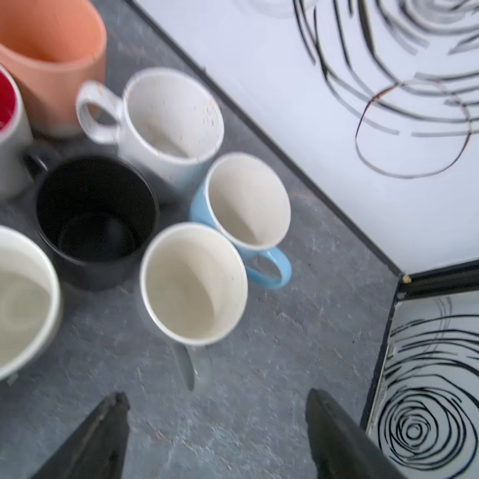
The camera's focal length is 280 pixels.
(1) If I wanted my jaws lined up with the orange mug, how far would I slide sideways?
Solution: left: 15.8 cm
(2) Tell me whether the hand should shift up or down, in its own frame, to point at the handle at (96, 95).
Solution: up
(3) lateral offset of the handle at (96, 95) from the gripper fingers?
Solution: left: 9.6 cm
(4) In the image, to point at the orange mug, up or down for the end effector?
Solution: up
